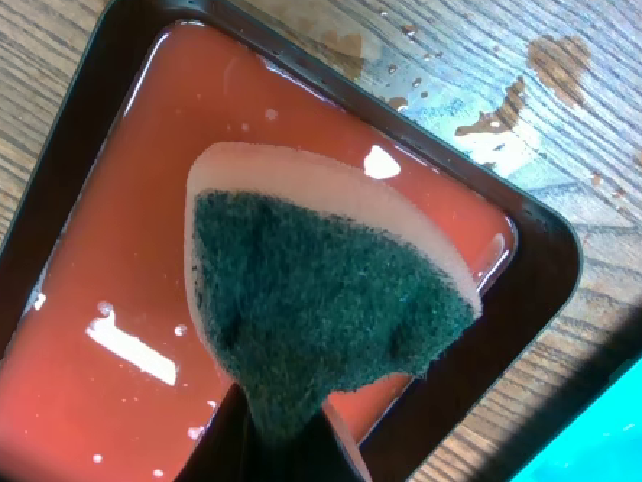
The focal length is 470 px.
- Is the red tray at (65, 369) farther from the camera than the green-faced sponge at (310, 291), or is it the other way around? Return JSON.
- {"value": "red tray"}
- Quick one: the spot at (379, 359) or the spot at (219, 149), which is farther out from the camera? Return JSON.
- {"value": "spot at (219, 149)"}
- What's the distance to the spot at (88, 245) from the camera position, in inches? Return JSON.
- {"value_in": 7.9}
- From this vantage point, how far off is the spot at (237, 138), in inches? Return JSON.
- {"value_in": 7.5}
- From where this photo was taken, how far away is the spot at (503, 456), in inches? Return JSON.
- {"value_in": 9.6}
